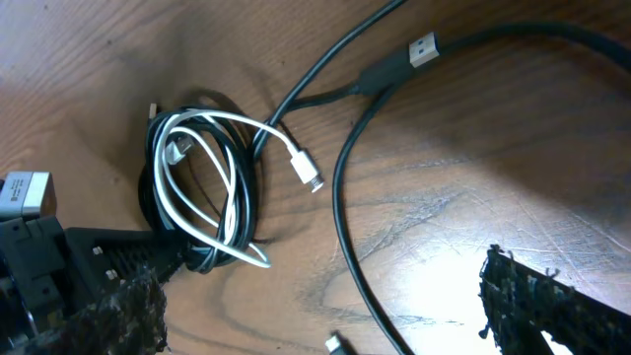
### At what distance from the camera does the surface at x=14, y=242 appear? Roughly is fine.
approximately 17 centimetres

### How far is the surface at x=454, y=35 from me, looking through this camera? Roughly is fine.
approximately 14 centimetres

### The surface at x=374, y=122 is how far from the surface at x=454, y=35? Roughly is fine.
approximately 5 centimetres

### Which one is more in the foreground, the surface at x=80, y=49 or the surface at x=502, y=125?
the surface at x=502, y=125

### What's the 3D distance the surface at x=80, y=49 to the surface at x=339, y=21? Roughly is fine.
approximately 30 centimetres

### For this image, is the surface at x=374, y=122 less than 10 centimetres away from the camera?
nope

